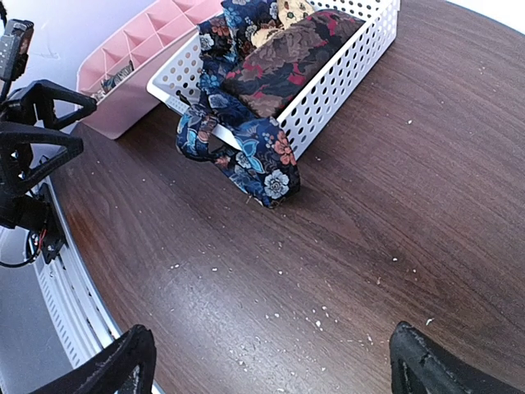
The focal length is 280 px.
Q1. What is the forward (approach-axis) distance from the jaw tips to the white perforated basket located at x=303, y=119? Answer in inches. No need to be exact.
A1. 8

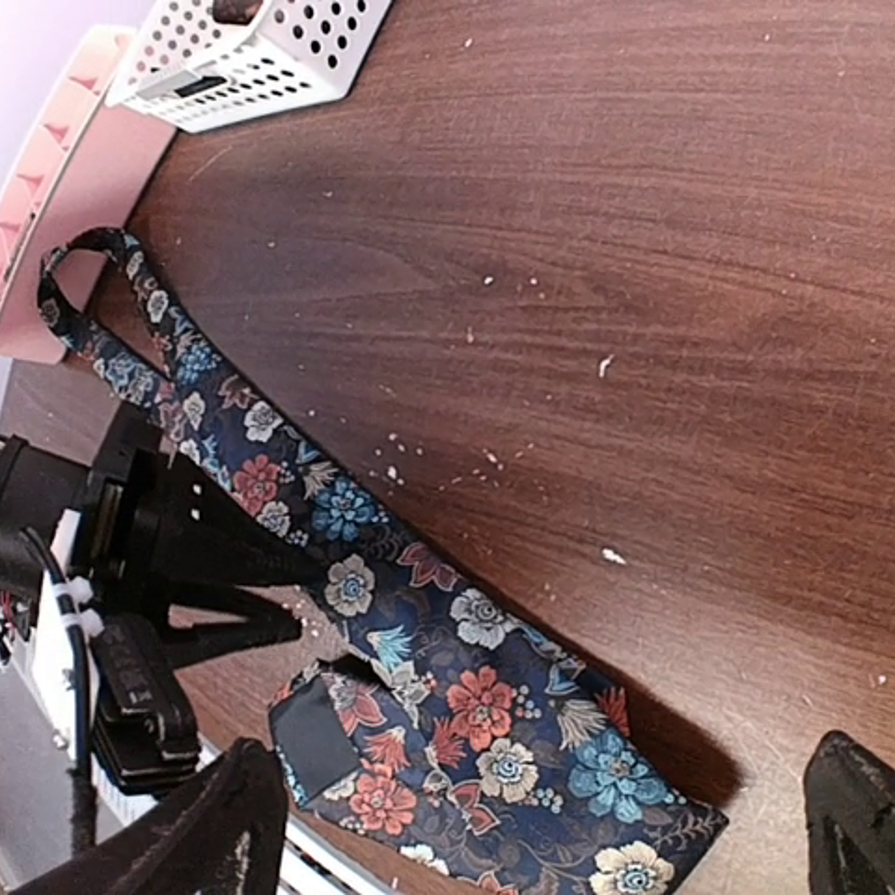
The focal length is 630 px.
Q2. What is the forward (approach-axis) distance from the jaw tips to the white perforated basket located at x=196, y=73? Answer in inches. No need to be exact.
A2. 11

